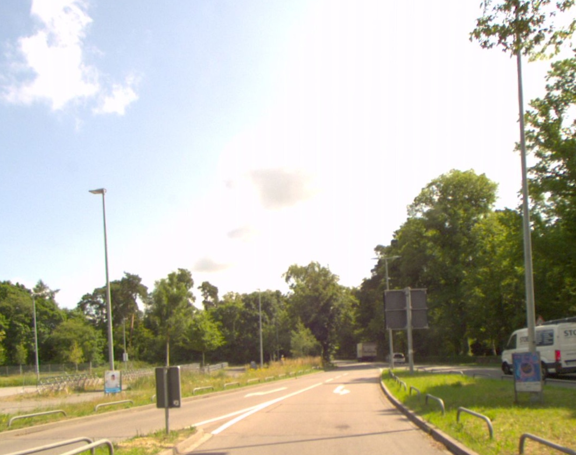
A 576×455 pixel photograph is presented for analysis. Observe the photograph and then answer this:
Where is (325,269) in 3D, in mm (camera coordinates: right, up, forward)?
(5093, -5590, 65277)

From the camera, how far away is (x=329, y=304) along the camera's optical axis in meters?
62.3

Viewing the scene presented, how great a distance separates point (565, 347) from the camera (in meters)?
18.0

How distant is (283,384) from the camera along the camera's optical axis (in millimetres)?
26950

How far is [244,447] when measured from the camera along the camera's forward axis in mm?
8143

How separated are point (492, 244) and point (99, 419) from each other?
1638 inches

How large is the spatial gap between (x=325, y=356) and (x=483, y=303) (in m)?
21.4

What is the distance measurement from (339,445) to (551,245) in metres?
30.8

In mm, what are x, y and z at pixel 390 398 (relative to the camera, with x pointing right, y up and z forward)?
(3380, -5486, 15128)

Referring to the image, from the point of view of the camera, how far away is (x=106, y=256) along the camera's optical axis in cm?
2036

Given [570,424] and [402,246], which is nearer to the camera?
[570,424]

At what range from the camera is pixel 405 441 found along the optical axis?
8232 millimetres

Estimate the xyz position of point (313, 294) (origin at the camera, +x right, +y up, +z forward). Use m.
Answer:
(3.48, -8.68, 64.11)

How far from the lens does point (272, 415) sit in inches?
495

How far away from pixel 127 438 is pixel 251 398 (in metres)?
8.83

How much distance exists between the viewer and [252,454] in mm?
7515

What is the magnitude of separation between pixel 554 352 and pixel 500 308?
28213 mm

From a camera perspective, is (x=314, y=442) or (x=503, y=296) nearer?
(x=314, y=442)

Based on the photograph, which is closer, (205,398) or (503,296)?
(205,398)

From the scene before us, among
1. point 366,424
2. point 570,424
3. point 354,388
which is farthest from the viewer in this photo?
point 354,388

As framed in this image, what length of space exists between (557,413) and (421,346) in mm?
65577

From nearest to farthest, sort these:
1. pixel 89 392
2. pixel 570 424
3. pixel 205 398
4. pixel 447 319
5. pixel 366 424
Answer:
1. pixel 570 424
2. pixel 366 424
3. pixel 205 398
4. pixel 89 392
5. pixel 447 319

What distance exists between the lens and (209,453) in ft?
25.4
